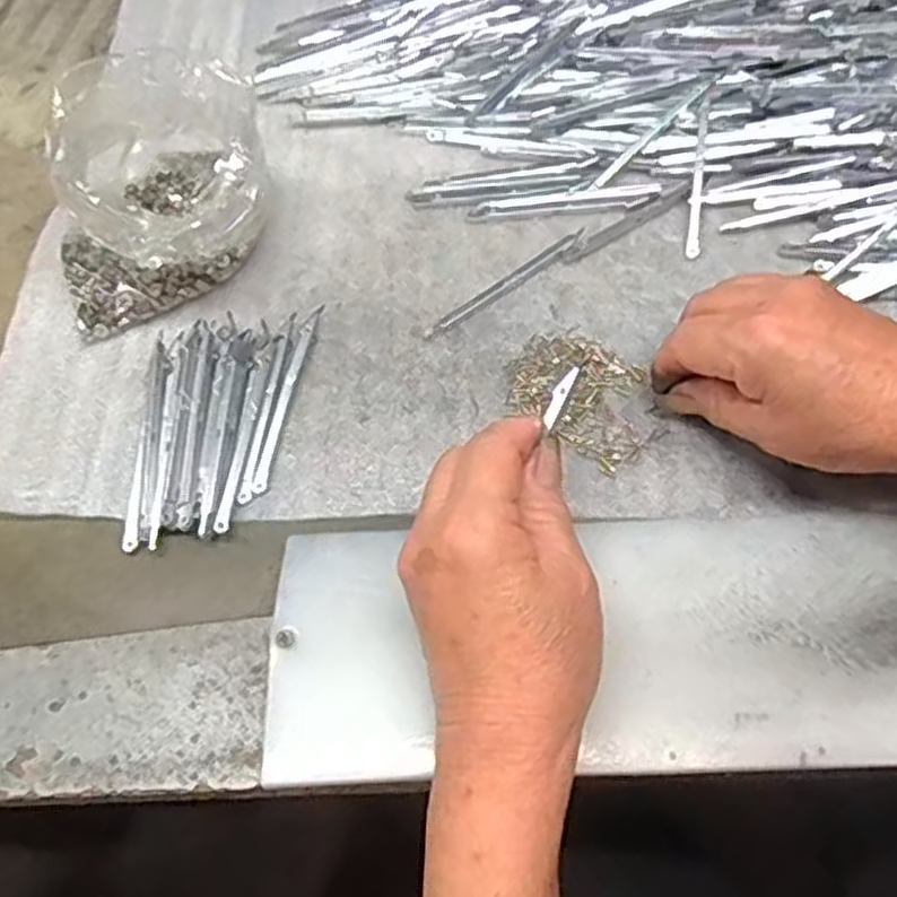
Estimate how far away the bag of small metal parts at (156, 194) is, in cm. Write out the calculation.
Endpoints: (108, 54), (108, 338)
Real span ≈ 13.1 cm
Span in the image = 338 − 54 = 284 px
Focal length ≈ 840 px
Depth = focal length × real span / span in the image = 840 × 13.1 / 284 = 38.7 cm
